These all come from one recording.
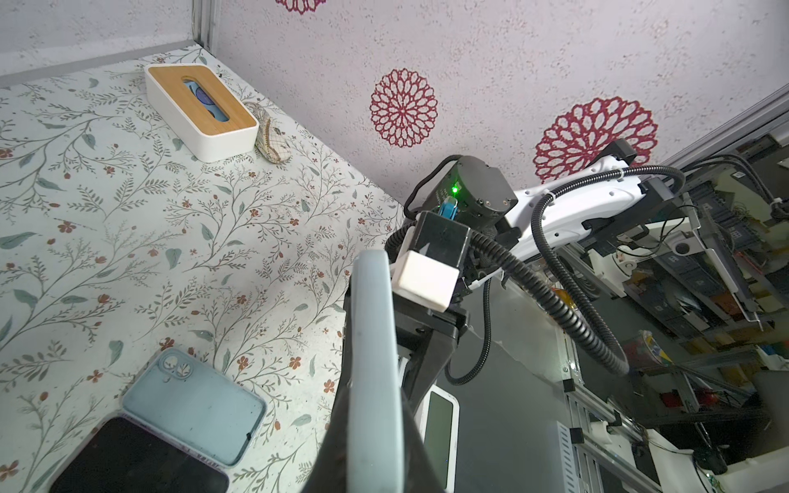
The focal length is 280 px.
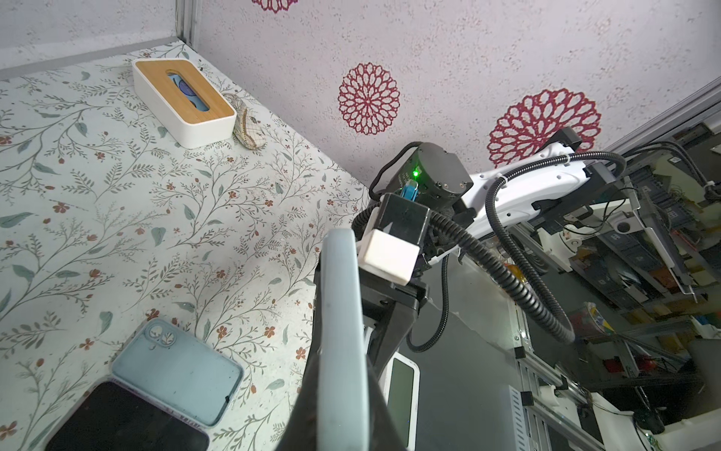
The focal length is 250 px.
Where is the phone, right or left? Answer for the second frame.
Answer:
left
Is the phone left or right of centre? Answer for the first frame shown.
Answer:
left
